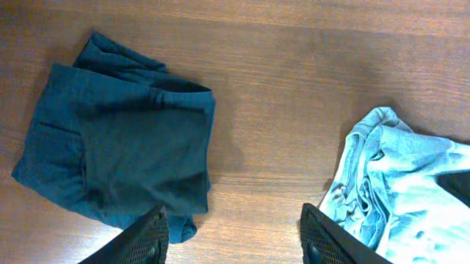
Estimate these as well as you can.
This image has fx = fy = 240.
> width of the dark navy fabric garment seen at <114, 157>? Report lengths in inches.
10.8
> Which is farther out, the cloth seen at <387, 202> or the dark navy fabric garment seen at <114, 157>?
cloth
